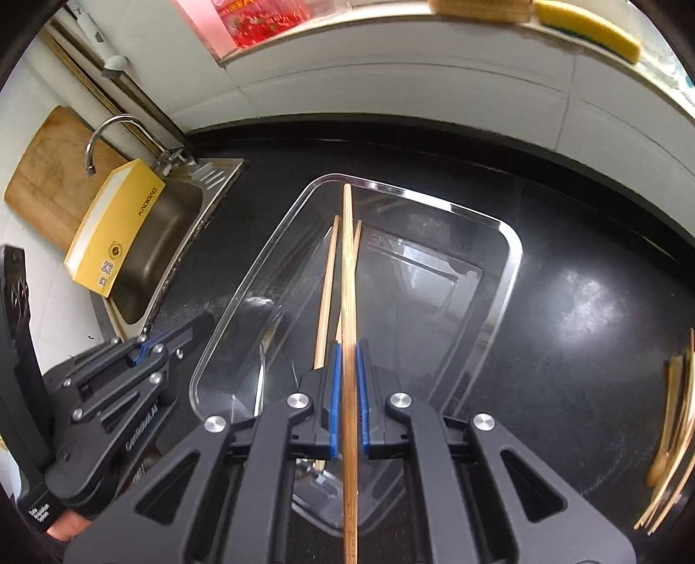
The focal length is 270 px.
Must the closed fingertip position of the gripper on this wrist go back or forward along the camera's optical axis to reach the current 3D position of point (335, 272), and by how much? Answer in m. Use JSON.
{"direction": "forward", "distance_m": 0.125}

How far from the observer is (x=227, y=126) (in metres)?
0.42

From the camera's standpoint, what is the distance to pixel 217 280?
0.31 metres

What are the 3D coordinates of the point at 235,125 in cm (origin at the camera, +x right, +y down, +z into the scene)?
(-21.5, -30.3, 40.7)

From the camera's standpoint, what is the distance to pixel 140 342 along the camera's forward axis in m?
0.12

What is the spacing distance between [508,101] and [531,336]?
0.22 meters

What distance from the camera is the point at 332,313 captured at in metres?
0.24

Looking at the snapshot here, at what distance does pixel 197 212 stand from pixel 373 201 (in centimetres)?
31.7

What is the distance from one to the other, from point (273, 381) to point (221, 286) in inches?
5.58

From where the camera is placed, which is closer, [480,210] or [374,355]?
[374,355]

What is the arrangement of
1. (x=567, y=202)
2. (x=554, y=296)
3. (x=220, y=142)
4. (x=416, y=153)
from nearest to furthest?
(x=554, y=296)
(x=567, y=202)
(x=416, y=153)
(x=220, y=142)

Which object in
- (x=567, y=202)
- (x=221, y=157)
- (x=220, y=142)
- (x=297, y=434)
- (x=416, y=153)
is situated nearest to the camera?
(x=297, y=434)

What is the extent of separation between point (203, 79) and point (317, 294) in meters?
0.43

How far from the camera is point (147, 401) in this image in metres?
0.08

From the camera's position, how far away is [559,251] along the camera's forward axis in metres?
0.20

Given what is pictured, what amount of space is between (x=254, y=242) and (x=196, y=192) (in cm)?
22.8

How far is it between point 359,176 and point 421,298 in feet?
0.56

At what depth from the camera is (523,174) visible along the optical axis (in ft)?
0.76

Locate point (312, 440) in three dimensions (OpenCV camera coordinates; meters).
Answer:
(-0.010, 0.043, 0.064)

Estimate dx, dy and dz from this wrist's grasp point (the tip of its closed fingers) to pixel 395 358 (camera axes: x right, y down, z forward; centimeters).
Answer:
(3.7, 2.4, 8.3)

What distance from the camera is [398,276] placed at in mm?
237

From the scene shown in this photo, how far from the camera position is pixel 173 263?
13.55 inches

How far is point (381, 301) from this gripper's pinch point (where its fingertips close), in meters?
0.11

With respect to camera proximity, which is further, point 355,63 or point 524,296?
point 355,63

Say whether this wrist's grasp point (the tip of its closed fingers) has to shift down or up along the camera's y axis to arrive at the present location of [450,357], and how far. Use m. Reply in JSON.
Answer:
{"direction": "down", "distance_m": 0.022}

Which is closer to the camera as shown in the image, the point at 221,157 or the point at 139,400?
the point at 139,400

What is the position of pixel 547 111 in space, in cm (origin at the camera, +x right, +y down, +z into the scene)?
(18.5, -16.2, 15.6)
